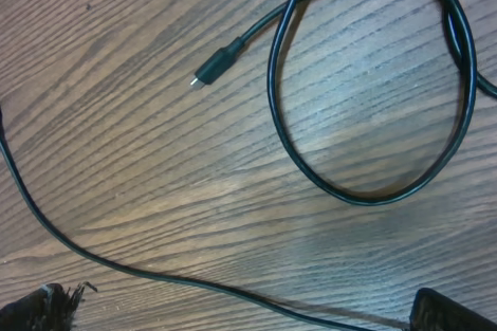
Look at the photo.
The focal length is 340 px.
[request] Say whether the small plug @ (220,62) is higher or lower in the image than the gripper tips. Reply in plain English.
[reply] The small plug @ (220,62) is higher in the image.
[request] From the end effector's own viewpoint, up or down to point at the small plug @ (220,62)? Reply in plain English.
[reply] Direction: up.
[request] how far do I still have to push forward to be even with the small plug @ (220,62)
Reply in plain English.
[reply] 5.6 in along the approach axis.
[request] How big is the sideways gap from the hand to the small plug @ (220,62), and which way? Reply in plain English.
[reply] 0.6 in to the left to line up with the small plug @ (220,62).
